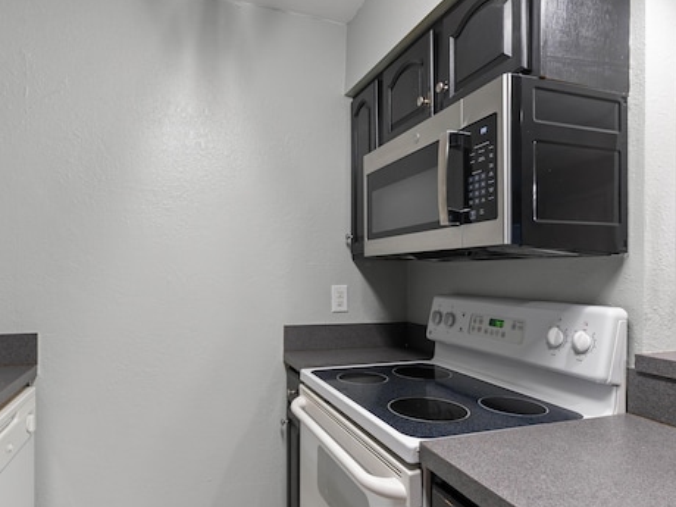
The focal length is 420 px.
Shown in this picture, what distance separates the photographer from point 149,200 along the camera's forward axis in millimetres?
1664

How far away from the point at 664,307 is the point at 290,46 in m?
1.70

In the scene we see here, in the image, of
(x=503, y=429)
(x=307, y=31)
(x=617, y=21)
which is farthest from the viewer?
(x=307, y=31)

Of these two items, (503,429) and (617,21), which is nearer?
(503,429)

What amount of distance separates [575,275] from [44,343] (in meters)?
1.82

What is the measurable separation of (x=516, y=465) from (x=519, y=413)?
1.25 ft

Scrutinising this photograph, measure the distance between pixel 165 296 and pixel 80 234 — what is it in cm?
40

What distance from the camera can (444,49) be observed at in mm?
1339

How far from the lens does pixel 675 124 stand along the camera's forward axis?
1149mm

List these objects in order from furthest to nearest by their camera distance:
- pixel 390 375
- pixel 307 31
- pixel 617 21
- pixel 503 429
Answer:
pixel 307 31 → pixel 390 375 → pixel 617 21 → pixel 503 429

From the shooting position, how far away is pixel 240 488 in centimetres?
175

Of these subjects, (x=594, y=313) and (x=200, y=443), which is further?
(x=200, y=443)

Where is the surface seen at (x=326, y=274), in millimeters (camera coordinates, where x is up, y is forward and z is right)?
(-98, 1962, -59)

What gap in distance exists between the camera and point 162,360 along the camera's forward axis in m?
1.66

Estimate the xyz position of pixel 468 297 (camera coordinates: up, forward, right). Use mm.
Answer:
(-168, 1617, 482)

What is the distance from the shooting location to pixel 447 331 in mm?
1628

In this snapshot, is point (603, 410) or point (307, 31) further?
point (307, 31)

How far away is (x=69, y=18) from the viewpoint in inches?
62.4

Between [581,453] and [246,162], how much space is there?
154 cm

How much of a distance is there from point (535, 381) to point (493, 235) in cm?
53

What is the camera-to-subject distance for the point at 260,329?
182 cm

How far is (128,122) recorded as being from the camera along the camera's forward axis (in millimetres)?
1648

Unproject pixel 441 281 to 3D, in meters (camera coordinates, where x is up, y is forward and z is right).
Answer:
(-0.12, 1.88, 0.45)
